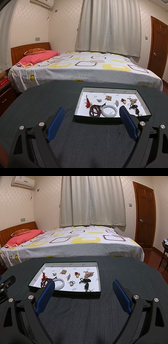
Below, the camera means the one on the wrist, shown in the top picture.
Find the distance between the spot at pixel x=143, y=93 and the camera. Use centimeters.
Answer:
I'd say 43 cm.
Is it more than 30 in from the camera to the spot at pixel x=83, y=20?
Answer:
yes
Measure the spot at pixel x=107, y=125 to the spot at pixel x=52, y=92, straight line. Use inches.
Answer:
Somewhere around 15 in.
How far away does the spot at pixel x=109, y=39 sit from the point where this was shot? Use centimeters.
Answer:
Roughly 163 cm from the viewpoint.
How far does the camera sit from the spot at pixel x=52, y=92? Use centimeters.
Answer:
I'd say 48 cm.
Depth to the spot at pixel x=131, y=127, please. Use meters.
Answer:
That's 0.06 m.
